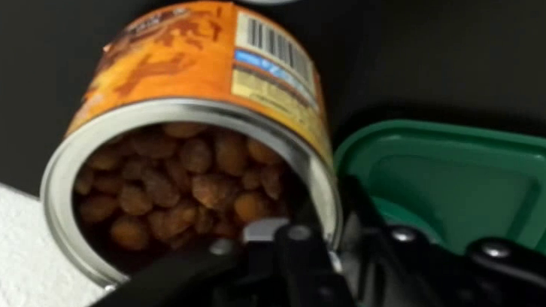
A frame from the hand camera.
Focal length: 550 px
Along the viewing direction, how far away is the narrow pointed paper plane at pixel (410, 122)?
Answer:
not in this picture
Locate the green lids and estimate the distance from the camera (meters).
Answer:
(465, 179), 0.219 m
